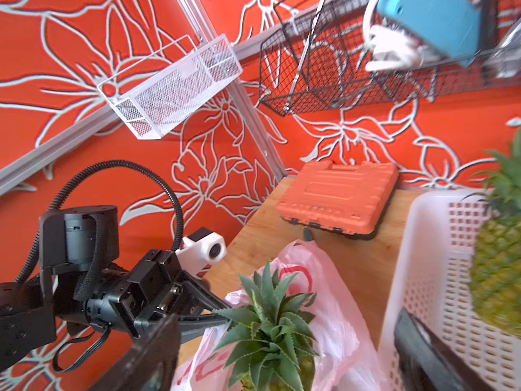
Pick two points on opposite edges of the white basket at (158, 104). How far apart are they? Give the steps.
Physical size ≈ 27.7 cm
Opposite edges: (119, 116), (233, 50)
Apparent size = sqrt((233 - 119)^2 + (116 - 50)^2) = 132 px
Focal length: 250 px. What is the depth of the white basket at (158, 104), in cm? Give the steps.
Distance = focal length * physical size / apparent size = 250 * 27.7 / 132 = 52.5 cm
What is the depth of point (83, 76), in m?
0.52
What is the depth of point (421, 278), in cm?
38.1
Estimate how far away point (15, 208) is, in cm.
46.6
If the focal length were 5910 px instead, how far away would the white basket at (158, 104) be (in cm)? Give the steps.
Distance = focal length * physical size / apparent size = 5910 * 27.7 / 132 = 1240.2 cm
